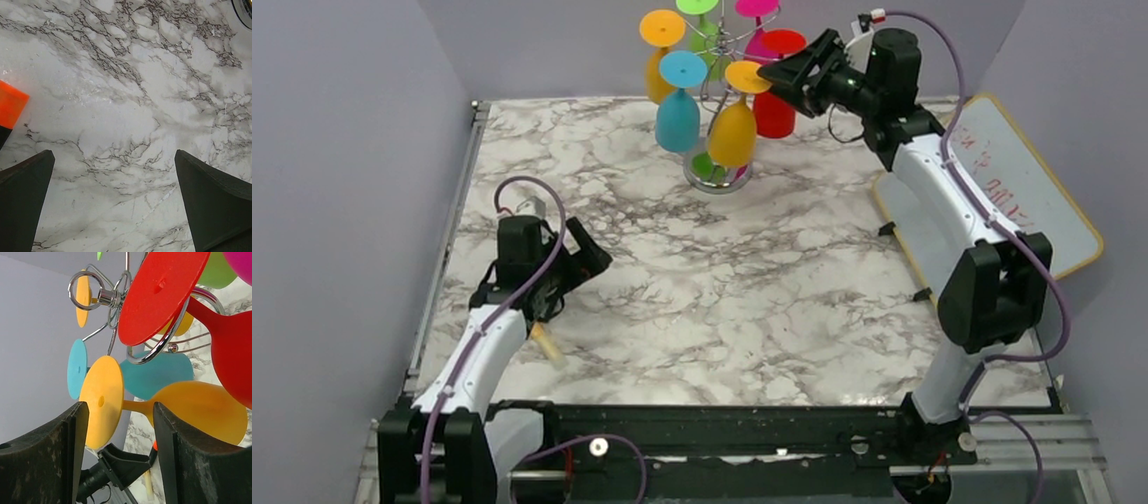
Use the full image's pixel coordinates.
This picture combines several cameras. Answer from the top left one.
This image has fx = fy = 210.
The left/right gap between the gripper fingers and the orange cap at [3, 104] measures 89 mm to the left.
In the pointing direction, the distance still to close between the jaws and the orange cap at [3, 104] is 39 mm.
